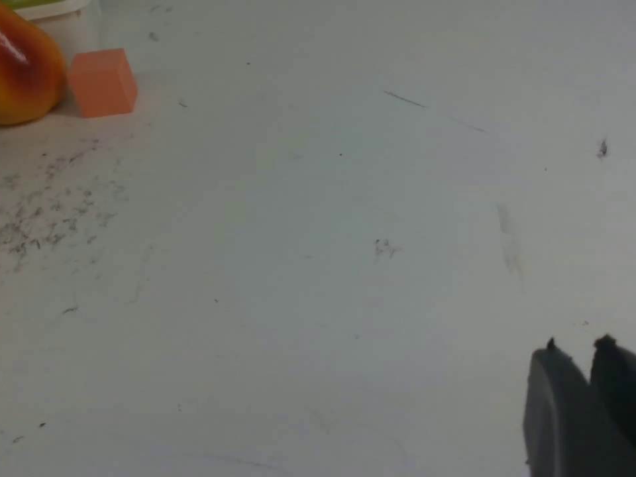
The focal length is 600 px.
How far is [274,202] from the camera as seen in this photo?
358 mm

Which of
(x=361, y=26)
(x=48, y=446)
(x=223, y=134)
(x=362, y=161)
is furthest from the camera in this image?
(x=361, y=26)

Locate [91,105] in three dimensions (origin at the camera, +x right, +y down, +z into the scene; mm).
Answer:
(-167, -98, 453)

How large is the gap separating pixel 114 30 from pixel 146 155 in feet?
0.763

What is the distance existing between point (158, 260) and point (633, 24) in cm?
40.5

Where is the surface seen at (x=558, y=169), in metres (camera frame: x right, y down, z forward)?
(0.140, -0.040, 0.347)

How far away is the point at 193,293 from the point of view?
31.1cm

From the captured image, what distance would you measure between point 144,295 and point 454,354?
0.524 feet

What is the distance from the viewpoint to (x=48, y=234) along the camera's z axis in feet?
1.188

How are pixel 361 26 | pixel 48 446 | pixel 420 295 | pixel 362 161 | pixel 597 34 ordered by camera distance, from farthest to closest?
1. pixel 361 26
2. pixel 597 34
3. pixel 362 161
4. pixel 420 295
5. pixel 48 446

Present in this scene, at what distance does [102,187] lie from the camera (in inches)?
15.42

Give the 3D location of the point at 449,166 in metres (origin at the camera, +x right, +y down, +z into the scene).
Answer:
(0.080, -0.044, 0.362)

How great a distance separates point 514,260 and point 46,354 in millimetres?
232

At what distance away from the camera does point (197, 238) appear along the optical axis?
343mm

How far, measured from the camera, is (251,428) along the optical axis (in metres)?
0.248

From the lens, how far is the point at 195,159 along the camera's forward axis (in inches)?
15.85

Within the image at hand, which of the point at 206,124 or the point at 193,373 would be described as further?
the point at 206,124

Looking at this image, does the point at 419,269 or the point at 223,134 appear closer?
the point at 419,269

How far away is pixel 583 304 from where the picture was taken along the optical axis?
0.273 metres

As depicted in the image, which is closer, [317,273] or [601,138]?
[317,273]

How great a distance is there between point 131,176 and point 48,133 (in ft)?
0.329

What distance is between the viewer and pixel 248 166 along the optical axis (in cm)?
38.9

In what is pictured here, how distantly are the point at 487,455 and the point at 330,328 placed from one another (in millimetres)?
91
